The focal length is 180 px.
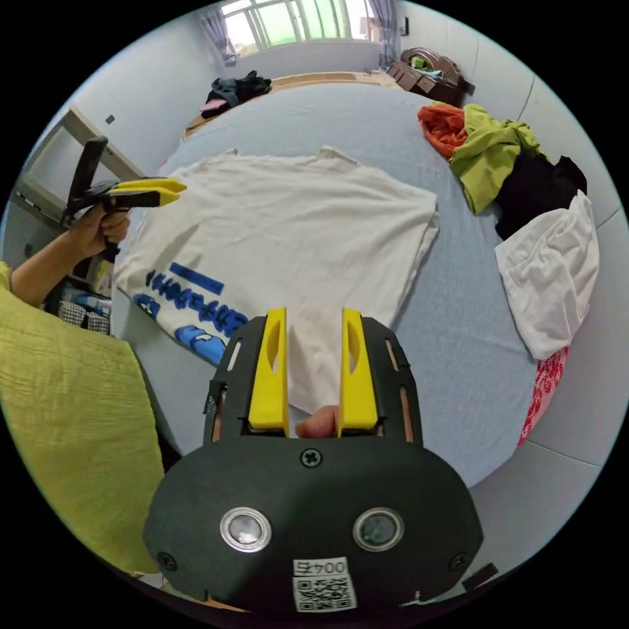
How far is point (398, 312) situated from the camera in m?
0.200

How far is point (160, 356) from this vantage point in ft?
0.745

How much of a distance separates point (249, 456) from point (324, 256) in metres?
0.207

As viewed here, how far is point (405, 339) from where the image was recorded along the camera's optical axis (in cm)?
19.4

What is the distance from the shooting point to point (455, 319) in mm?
190

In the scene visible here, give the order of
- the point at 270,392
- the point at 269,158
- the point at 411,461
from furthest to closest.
1. the point at 269,158
2. the point at 270,392
3. the point at 411,461

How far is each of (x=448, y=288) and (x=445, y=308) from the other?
0.027 metres

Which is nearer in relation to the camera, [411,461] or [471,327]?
[411,461]

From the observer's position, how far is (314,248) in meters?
0.215

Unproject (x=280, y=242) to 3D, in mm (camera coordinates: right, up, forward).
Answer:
(-47, 100, 222)

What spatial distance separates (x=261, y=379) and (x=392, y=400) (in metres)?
0.055

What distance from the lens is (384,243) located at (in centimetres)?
20.4

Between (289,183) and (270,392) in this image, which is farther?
(289,183)

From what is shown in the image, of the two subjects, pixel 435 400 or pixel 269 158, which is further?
pixel 269 158

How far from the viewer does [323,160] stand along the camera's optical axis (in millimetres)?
237

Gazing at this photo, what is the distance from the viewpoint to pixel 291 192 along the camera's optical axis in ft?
0.766

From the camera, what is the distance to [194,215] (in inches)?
10.03

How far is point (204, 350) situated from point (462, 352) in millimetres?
321

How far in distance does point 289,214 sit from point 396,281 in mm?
166

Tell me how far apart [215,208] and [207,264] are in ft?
0.357

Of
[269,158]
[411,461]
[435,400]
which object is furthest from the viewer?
[269,158]

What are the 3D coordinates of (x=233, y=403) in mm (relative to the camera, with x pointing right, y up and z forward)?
(-33, -33, 64)

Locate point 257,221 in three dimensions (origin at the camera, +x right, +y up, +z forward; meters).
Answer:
(-0.084, 0.142, 0.233)
